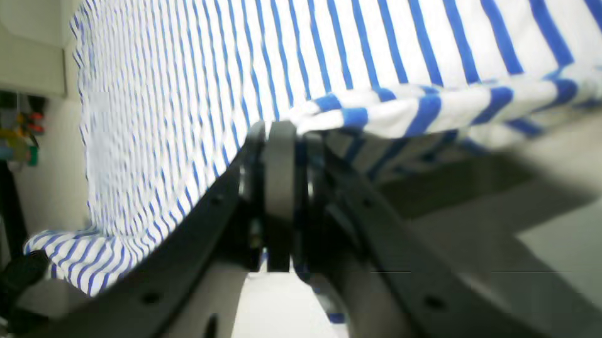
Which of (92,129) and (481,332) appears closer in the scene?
(481,332)

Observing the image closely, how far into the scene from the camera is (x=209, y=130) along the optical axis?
36.3 cm

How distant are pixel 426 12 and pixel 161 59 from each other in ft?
1.10

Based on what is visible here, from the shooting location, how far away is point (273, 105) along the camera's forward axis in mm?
306

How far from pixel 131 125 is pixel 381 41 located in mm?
383

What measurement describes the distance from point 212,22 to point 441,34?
241mm

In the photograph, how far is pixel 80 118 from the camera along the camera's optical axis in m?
0.61

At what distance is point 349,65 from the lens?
0.25 m

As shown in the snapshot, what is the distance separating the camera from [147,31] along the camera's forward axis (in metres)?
0.46

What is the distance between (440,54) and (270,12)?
16.2 cm

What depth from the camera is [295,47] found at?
289mm

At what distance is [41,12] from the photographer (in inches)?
26.28

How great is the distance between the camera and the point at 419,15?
0.721ft

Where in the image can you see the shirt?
(391, 110)

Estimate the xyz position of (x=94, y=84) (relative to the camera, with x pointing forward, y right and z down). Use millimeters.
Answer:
(579, -353, -144)

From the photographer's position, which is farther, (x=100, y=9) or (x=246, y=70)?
(x=100, y=9)

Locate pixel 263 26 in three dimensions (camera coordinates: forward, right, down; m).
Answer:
(0.314, -0.034, -0.129)

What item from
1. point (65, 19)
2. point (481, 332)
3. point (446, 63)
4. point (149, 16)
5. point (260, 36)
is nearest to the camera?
point (481, 332)
